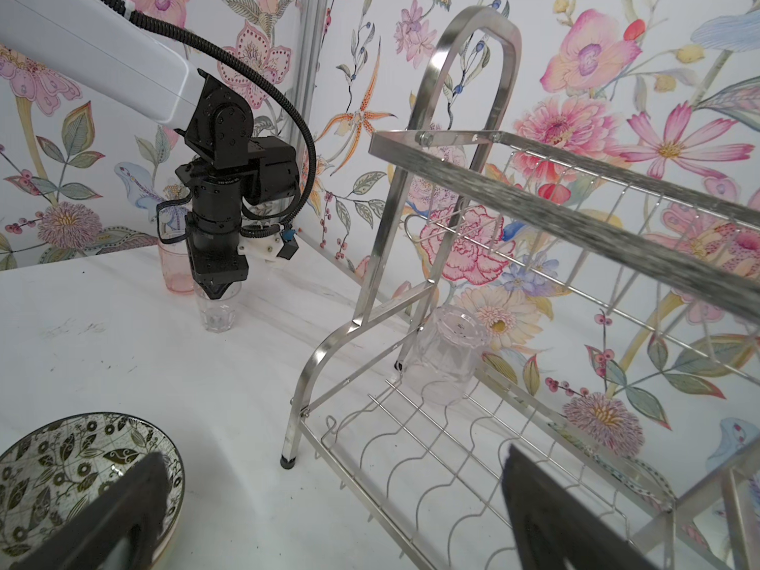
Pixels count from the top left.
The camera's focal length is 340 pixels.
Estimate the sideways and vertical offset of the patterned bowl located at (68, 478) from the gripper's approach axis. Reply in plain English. You'd move 19.8 cm to the left and 16.0 cm down.
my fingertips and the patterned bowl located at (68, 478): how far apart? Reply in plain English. I estimate 27.6 cm.
